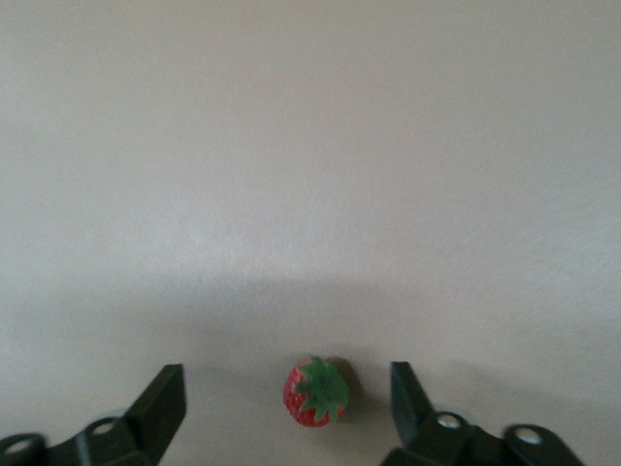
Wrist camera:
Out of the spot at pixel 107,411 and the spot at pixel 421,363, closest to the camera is the spot at pixel 421,363.
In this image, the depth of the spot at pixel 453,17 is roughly 19.6 centimeters.
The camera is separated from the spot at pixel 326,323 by 19.5 centimeters.
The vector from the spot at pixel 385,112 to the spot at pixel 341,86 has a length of 3.1 centimeters.
